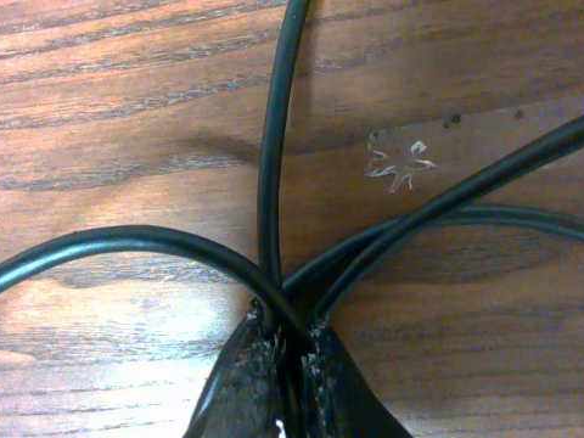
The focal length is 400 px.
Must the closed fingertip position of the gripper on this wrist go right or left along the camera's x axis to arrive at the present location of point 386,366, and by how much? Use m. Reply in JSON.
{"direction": "right", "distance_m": 0.026}

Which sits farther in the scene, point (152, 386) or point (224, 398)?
point (152, 386)

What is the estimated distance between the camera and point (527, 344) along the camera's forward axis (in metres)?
0.095

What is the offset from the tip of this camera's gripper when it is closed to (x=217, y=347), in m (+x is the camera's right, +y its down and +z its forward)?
(-0.017, -0.001, 0.007)

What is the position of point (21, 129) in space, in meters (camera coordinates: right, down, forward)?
(-0.072, -0.024, 0.102)

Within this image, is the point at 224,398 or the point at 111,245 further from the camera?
the point at 111,245

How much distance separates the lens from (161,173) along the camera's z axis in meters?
0.100

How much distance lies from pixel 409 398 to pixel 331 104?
75mm

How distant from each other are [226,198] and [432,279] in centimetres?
5.4

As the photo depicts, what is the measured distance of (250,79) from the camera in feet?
0.314

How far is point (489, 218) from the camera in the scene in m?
0.092

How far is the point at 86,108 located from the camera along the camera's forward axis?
10.0 centimetres

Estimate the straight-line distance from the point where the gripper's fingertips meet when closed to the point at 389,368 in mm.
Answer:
27

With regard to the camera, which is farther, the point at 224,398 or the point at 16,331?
the point at 16,331

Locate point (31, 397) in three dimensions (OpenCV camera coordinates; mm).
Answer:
(-73, 50, 108)

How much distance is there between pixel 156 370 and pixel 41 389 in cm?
3.5

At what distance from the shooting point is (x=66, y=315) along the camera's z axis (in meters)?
0.105

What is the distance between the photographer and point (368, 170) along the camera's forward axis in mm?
95

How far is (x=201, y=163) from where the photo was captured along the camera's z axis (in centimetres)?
9.8

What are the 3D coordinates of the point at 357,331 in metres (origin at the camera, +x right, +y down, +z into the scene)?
(0.016, 0.028, 0.098)

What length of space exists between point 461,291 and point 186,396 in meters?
0.075

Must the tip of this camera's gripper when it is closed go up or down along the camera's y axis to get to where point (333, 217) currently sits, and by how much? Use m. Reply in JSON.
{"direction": "up", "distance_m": 0.035}

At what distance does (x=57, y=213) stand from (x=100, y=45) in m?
0.045

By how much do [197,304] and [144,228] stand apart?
2.4cm

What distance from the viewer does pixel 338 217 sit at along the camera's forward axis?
0.317ft
